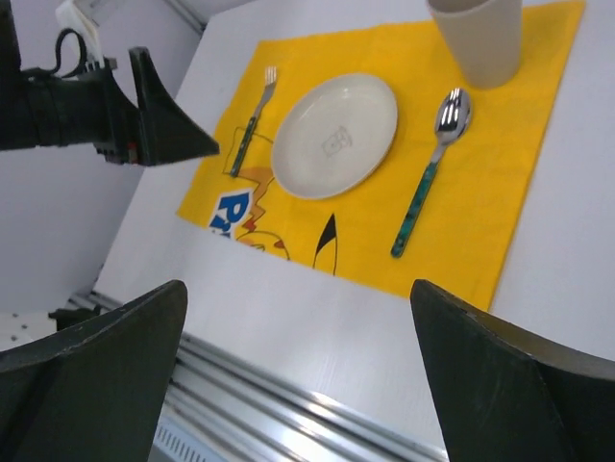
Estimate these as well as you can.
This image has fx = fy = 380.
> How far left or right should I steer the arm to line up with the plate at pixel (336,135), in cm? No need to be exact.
Right 5 cm
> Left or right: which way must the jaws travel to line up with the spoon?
Right
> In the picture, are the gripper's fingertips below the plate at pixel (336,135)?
Yes
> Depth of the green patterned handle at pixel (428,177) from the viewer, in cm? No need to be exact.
Approx. 44 cm
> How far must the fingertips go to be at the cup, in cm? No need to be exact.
Approx. 35 cm
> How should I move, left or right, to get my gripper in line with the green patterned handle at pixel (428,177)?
Right
